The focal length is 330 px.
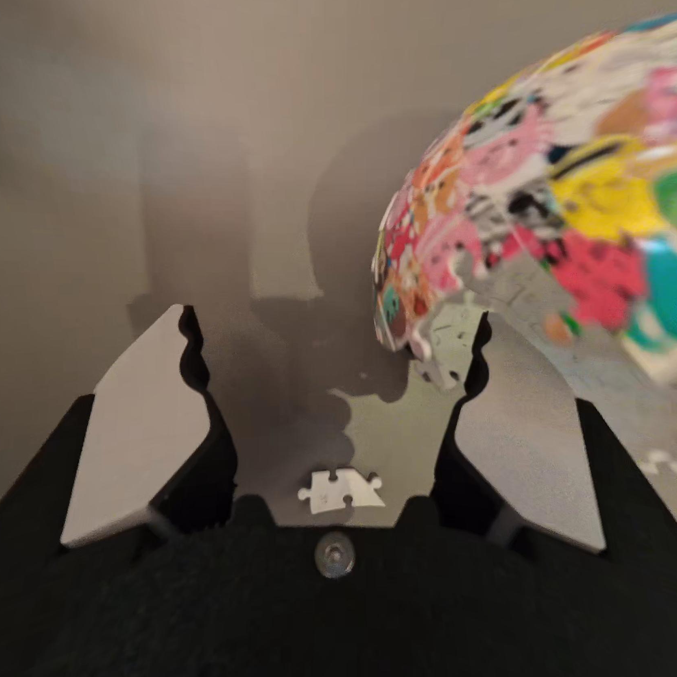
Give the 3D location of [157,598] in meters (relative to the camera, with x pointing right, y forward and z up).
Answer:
(-0.025, 0.046, -0.035)

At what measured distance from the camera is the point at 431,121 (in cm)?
16.0

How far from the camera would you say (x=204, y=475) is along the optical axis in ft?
0.220

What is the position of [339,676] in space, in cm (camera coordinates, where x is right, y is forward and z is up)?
(0.0, 4.0, -4.0)

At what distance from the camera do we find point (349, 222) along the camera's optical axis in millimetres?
165

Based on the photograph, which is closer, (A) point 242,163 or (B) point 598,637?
(B) point 598,637

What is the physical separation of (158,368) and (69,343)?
114 millimetres

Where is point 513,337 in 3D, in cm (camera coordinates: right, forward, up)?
(5.6, 10.4, 0.1)

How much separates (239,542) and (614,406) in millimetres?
78

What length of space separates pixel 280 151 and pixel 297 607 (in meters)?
0.172

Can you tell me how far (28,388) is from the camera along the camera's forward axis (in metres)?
0.166

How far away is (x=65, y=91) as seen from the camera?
5.80 inches

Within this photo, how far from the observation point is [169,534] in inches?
2.46

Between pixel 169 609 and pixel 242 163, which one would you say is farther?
pixel 242 163

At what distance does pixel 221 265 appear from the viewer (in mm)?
164

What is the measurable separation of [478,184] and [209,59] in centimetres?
15.8

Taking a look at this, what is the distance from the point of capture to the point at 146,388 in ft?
0.270

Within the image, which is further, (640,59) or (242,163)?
(242,163)

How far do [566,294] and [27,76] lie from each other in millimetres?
231

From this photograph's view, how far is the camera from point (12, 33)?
14.2 centimetres

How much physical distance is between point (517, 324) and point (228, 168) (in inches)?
5.98
